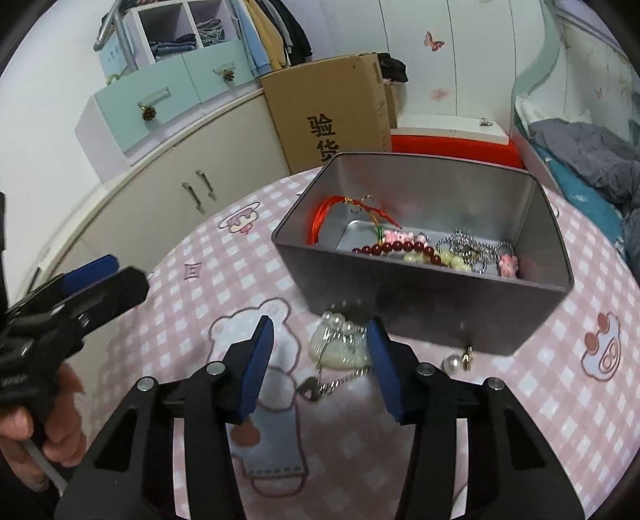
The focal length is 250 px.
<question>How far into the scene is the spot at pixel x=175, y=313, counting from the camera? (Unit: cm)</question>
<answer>The camera is 19.0 centimetres from the spot at pixel x=175, y=313.</answer>
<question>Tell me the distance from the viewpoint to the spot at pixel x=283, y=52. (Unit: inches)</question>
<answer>That's 34.4 inches.</answer>
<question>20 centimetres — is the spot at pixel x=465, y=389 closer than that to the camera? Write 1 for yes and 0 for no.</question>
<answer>1</answer>
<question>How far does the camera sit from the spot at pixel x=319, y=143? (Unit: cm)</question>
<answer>It's 95.8 centimetres away.</answer>
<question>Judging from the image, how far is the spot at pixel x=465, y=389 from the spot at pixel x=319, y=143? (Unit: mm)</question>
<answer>They're about 1041 millimetres apart.</answer>
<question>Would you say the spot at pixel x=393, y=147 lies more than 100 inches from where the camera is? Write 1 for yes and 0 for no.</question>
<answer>0</answer>
